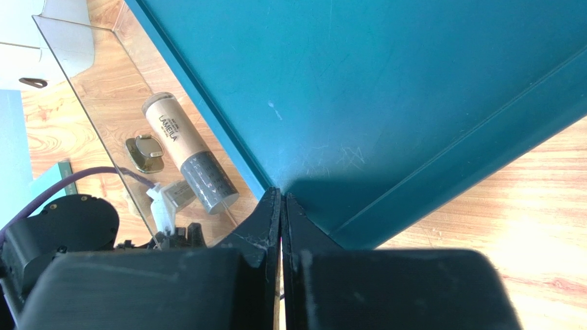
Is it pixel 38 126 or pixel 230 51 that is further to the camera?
pixel 38 126

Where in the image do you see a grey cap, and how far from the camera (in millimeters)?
(191, 165), 256 millimeters

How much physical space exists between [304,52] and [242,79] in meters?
0.038

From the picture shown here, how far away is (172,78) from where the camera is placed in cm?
42.2

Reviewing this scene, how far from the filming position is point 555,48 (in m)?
0.094

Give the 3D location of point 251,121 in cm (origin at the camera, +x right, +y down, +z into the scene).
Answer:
(-2.1, -2.2, 15.8)

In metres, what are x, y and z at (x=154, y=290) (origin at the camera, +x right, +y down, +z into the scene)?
(-0.014, 0.013, 0.031)

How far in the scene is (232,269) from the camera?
0.114 ft

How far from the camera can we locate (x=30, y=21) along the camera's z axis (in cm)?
43.9

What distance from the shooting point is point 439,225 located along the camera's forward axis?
0.880 feet

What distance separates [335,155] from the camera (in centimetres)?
13.5

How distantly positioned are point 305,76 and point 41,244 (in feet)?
0.714

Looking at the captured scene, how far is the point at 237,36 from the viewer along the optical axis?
156 mm

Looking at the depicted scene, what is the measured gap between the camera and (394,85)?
0.119 m

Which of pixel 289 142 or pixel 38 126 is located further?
pixel 38 126

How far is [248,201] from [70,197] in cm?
17.3

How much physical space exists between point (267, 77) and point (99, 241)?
0.618ft

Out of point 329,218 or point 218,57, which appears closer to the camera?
point 329,218
